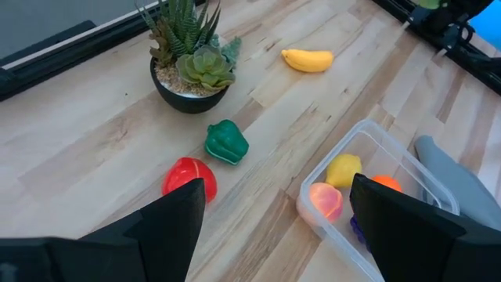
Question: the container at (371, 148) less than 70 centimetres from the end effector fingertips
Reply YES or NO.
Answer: YES

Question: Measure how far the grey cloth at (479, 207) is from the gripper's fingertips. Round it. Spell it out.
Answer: forty-three centimetres

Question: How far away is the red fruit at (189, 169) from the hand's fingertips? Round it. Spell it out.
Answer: eighteen centimetres

